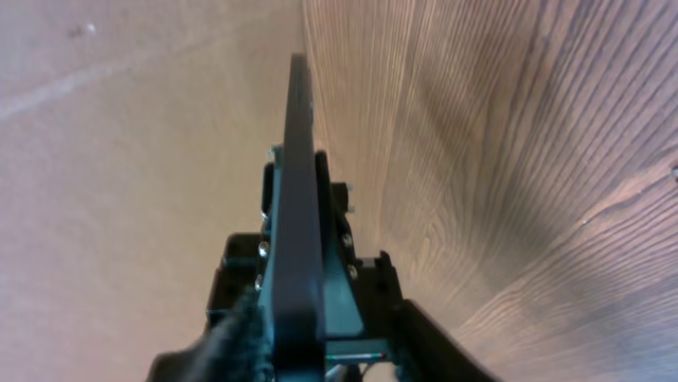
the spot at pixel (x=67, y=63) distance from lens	0.29 metres
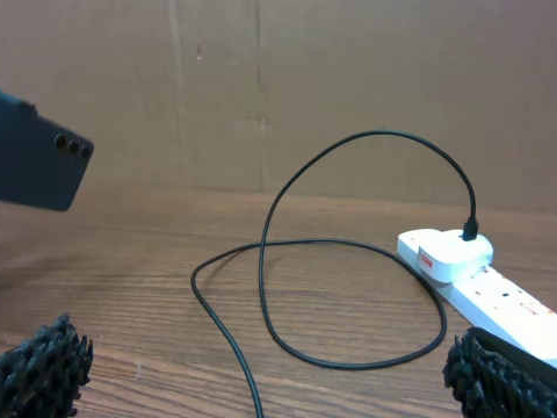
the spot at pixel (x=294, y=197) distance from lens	0.64 metres
